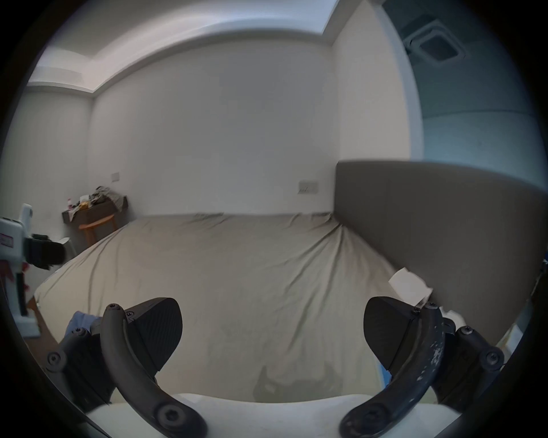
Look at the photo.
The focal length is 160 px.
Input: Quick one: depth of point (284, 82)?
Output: Depth: 110.9 cm.
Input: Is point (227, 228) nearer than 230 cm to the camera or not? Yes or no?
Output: Yes.
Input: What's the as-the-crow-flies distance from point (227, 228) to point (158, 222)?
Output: About 73.3 cm, straight-line.
